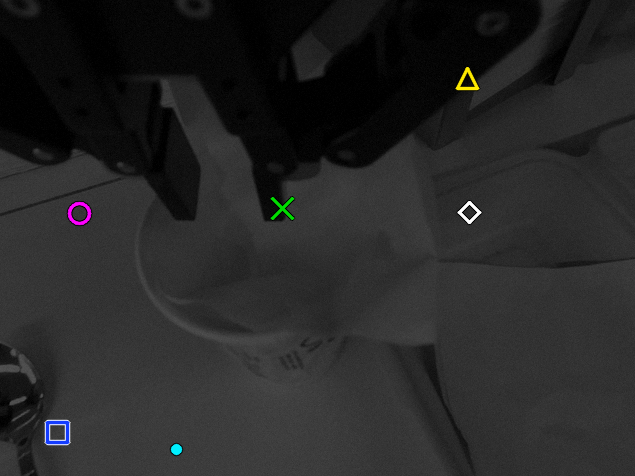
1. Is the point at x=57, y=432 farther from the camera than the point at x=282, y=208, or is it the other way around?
It would be the point at x=57, y=432.
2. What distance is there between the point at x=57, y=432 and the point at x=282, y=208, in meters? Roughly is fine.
~0.19 m
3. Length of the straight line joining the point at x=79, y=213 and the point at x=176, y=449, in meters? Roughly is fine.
Estimated: 0.17 m.
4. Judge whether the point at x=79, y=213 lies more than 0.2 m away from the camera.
yep
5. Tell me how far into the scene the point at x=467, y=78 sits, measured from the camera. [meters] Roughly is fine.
0.09 m.
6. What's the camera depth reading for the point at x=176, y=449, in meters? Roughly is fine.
0.24 m or so.
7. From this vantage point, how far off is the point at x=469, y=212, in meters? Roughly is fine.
I'd estimate 0.29 m.
